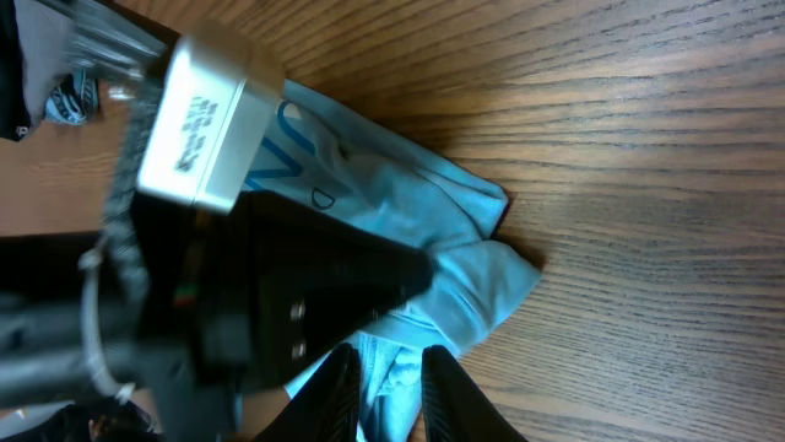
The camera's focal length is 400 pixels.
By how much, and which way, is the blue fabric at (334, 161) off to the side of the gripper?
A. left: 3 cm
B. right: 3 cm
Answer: A.
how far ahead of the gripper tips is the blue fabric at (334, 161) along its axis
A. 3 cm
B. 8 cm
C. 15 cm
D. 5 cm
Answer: C.
